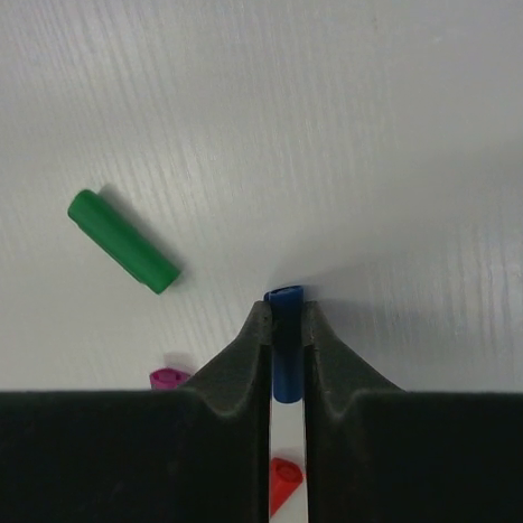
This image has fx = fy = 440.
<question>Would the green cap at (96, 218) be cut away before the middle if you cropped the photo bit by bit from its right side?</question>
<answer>no</answer>
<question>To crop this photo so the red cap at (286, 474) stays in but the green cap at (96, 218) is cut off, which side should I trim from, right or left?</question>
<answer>left</answer>
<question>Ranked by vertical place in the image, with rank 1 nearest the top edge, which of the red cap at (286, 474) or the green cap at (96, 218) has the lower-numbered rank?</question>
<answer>the green cap</answer>
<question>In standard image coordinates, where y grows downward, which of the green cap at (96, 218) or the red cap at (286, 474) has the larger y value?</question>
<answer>the red cap</answer>
